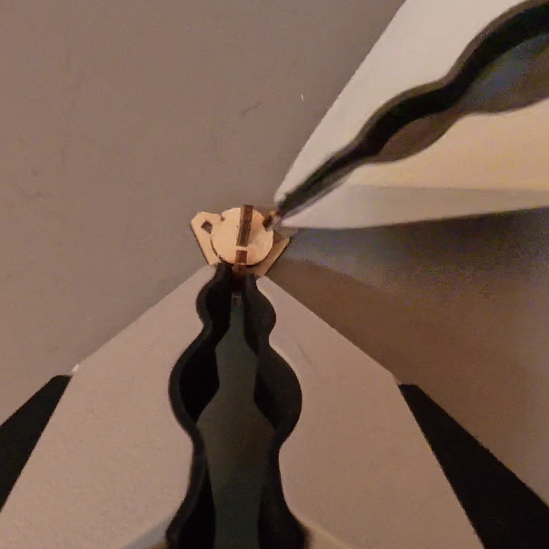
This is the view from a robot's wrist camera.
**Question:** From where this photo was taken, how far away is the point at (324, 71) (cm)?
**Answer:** ~19.6cm

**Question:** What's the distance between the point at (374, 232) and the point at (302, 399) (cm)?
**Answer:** ~9.8cm

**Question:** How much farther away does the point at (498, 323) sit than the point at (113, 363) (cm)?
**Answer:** ~8.4cm

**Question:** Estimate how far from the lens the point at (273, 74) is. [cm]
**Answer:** ~18.9cm

